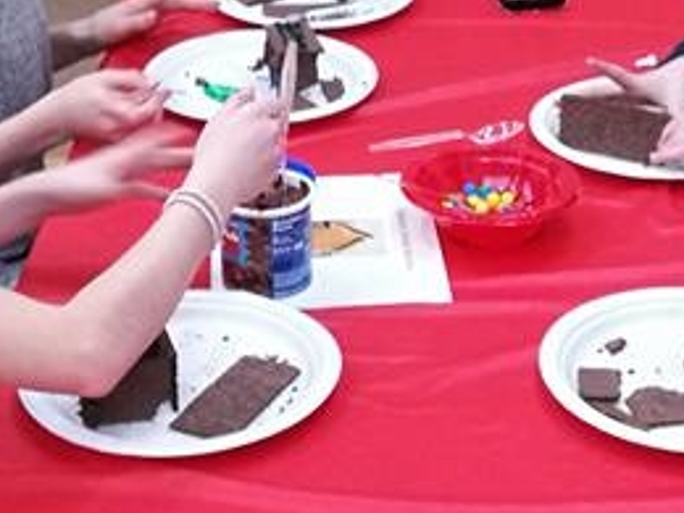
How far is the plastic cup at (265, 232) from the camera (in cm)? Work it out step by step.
Opposite edges: (287, 164), (287, 300)
True size ≈ 11.9 cm
Size in the image = 300 - 164 = 136 px
Focal length ≈ 1880 px
Depth = focal length · true size / size in the image = 1880 · 11.9 / 136 = 164.5 cm
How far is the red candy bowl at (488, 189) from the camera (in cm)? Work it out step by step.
Opposite edges: (401, 187), (576, 195)
True size ≈ 16.6 cm
Size in the image = √((576 - 401)² + (195 - 187)²) = 175 px
Depth = focal length · true size / size in the image = 1880 · 16.6 / 175 = 178.3 cm
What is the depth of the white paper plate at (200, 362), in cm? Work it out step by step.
Opposite edges: (82, 450), (311, 315)
True size ≈ 21.6 cm
Size in the image = √((311 - 82)² + (450 - 315)²) = 266 px
Depth = focal length · true size / size in the image = 1880 · 21.6 / 266 = 152.7 cm
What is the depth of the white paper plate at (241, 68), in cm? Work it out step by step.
Opposite edges: (147, 75), (379, 75)
True size ≈ 25.9 cm
Size in the image = 379 - 147 = 232 px
Depth = focal length · true size / size in the image = 1880 · 25.9 / 232 = 209.9 cm
